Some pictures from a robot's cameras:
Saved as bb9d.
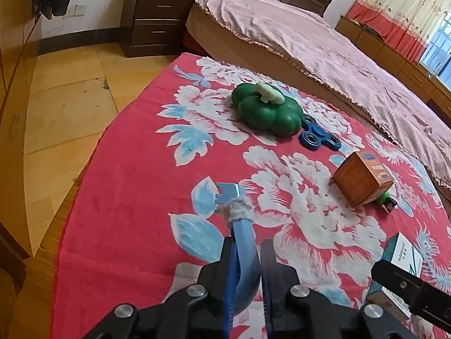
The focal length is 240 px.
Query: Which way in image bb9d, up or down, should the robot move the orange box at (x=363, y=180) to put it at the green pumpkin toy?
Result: Up
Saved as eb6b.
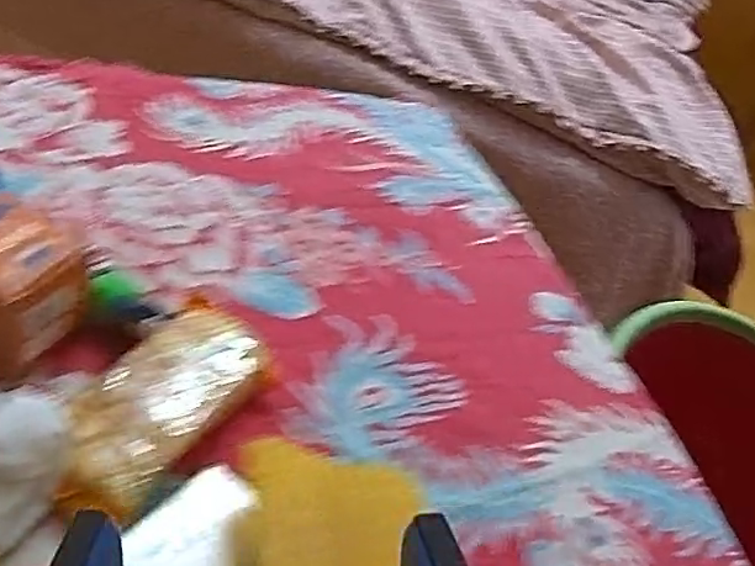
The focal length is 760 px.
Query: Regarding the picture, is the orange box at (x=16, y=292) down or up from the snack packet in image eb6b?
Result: Up
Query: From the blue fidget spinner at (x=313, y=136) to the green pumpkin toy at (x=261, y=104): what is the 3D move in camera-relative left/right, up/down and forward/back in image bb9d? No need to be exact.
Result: 69 mm to the left, 27 mm up, 42 mm back
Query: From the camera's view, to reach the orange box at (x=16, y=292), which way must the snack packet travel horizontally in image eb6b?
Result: Left
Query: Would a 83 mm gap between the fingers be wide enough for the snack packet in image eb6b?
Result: Yes
